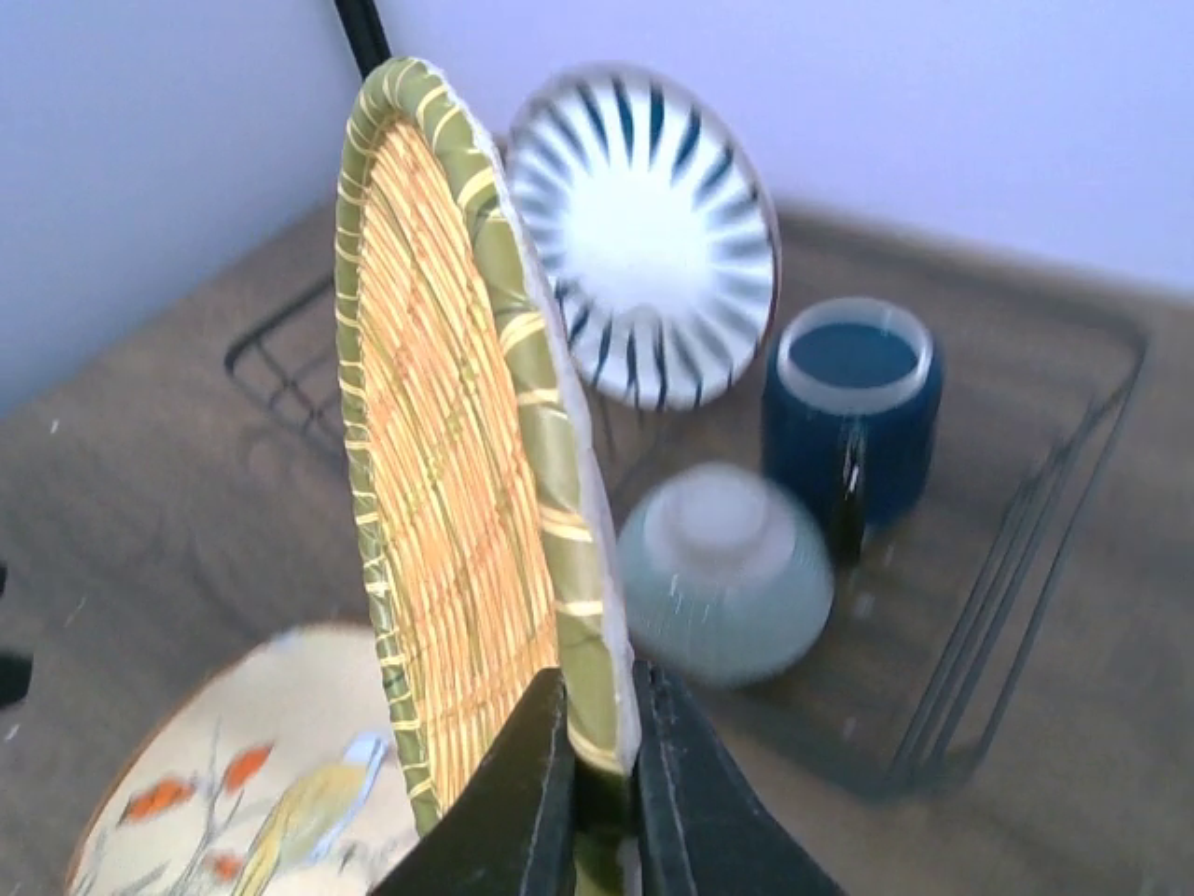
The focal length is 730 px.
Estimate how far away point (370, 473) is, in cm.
21.6
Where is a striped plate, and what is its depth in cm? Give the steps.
Location: (644, 206)
Edge pixels: (591, 69), (715, 395)
Size in the image = √((715 − 591)² + (395 − 69)²) = 349 px
True size ≈ 19.7 cm
Distance from the camera = focal length × true size / size in the image = 730 × 19.7 / 349 = 41.2 cm
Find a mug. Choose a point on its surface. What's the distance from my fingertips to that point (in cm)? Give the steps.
Where the fingertips would meet: pixel (605, 710), depth ≈ 9.5 cm
Mug: pixel (855, 368), depth ≈ 34.4 cm
Ahead = object depth − fingertip depth = 34.4 − 9.5 = 24.9 cm
Right of the fingertips ≈ 12.3 cm
Down from the fingertips ≈ -7.2 cm
Straight-line distance = √(ahead² + right² + down²) = √(24.9² + 12.3² + (-7.2)²) = 28.7 cm
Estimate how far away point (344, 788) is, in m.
0.340
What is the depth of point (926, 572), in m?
0.385
